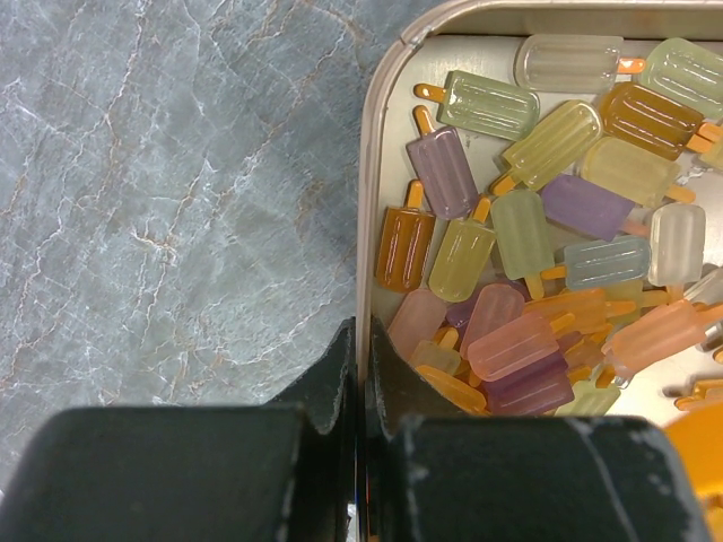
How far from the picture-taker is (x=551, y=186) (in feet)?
0.452

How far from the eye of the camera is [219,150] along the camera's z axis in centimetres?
17.2

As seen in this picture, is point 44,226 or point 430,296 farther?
point 44,226

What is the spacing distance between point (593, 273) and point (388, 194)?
0.073m

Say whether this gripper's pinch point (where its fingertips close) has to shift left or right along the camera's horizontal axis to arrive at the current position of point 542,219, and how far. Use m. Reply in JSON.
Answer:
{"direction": "right", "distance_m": 0.057}

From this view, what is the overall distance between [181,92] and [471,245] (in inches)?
4.82

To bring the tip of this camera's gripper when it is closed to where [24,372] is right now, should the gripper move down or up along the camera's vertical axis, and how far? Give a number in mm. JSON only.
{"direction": "down", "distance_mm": 34}

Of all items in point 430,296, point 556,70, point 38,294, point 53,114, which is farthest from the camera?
point 38,294

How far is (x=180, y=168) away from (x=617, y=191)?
0.160 metres

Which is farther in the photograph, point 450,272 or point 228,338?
point 228,338

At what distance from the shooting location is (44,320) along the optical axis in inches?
8.52

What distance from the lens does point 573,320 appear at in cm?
14.9

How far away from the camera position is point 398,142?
0.139 meters

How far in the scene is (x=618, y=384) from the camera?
0.511ft

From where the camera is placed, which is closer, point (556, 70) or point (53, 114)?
point (556, 70)

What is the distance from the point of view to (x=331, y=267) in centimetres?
18.2

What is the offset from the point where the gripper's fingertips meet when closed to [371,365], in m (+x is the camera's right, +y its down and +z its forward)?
(0.002, 0.003, -0.046)

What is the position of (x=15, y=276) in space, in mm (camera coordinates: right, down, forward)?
(-169, 2, 210)

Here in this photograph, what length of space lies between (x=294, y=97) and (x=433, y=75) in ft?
0.179

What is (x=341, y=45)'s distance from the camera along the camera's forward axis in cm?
15.3

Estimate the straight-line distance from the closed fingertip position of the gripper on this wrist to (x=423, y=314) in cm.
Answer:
2.2

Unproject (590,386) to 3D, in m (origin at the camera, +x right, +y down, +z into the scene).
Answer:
(0.078, 0.040, 0.154)

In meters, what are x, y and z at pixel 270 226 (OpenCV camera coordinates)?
(-0.040, -0.019, 0.180)

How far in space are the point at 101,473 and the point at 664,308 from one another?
6.46 inches

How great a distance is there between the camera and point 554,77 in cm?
13.0

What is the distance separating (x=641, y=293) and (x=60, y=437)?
0.525 ft

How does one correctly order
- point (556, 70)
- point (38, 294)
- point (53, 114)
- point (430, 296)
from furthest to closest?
point (38, 294)
point (53, 114)
point (430, 296)
point (556, 70)
